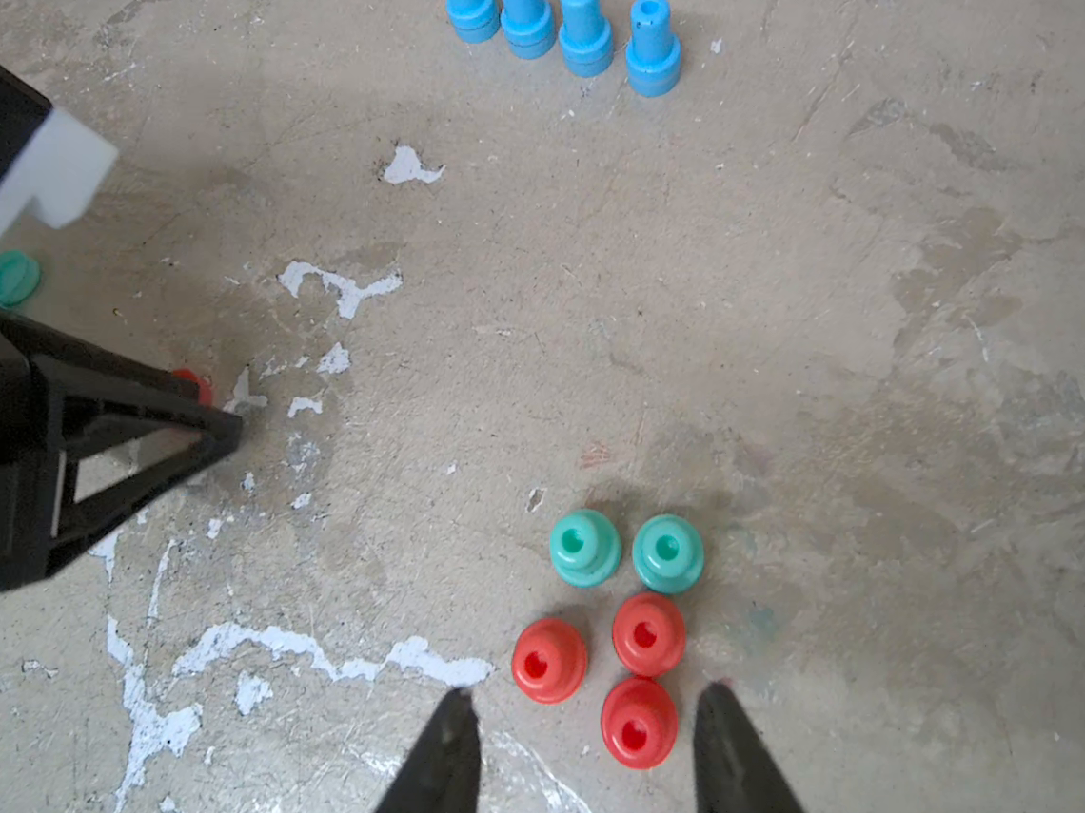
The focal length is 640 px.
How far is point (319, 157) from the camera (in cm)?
33.0
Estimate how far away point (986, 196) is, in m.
0.276
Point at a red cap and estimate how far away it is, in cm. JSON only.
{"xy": [638, 706], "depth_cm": 20.1}
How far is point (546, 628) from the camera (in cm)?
21.4
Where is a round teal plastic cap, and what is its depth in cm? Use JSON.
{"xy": [670, 547], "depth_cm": 21.8}
